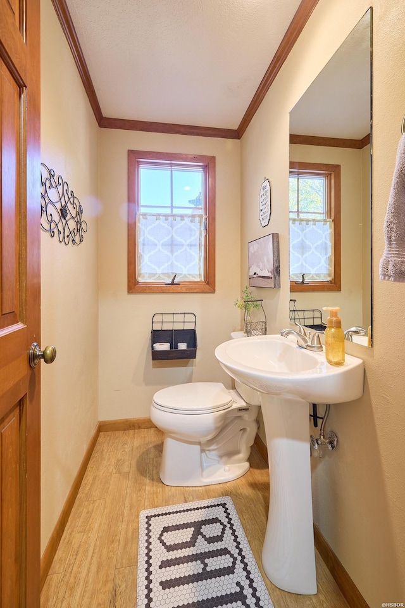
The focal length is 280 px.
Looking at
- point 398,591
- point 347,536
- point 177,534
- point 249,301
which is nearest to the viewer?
point 398,591

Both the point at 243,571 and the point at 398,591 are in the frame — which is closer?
the point at 398,591

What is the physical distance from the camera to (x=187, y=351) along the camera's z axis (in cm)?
225

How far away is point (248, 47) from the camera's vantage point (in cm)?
157

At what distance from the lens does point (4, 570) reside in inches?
24.8

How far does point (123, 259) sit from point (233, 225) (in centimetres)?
99

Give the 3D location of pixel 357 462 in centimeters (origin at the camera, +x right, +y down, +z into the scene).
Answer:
(58, 59, 105)

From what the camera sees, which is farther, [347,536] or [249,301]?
[249,301]

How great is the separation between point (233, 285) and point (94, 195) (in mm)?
1323

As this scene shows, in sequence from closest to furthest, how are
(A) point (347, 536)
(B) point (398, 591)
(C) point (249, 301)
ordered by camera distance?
(B) point (398, 591) → (A) point (347, 536) → (C) point (249, 301)

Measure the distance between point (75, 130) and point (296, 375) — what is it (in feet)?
5.69

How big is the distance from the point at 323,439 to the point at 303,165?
128 centimetres

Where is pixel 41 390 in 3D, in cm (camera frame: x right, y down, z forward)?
(-65, 35, 114)

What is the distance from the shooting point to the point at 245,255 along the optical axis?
2361 millimetres

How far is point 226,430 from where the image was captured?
1.82 meters

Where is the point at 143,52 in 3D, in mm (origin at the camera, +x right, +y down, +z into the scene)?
(-334, -1432, 1614)

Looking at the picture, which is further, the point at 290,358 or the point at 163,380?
the point at 163,380

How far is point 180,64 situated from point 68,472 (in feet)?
7.84

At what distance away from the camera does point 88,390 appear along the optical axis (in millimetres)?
1964

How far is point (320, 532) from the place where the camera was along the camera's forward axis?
129cm

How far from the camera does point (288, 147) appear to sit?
1521 millimetres

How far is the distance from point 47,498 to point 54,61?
75.2 inches

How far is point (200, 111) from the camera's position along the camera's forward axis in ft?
7.02
